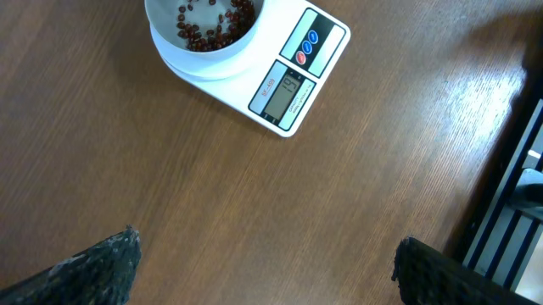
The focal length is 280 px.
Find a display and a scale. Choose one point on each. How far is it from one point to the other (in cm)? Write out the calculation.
Display: pixel (285, 92), depth ≈ 32.2 cm
Scale: pixel (266, 80), depth ≈ 32.1 cm
Gap across the image ≈ 2.6 cm
Depth gap = 32.2 - 32.1 = 0.1 cm
Straight-line distance = √(gap across the image² + depth gap²) = √(2.6² + 0.1²) = 2.6 cm
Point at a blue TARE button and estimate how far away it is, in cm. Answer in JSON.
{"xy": [314, 36], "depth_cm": 32.5}
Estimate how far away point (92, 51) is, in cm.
36.1
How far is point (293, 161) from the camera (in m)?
0.334
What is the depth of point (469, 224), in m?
0.316
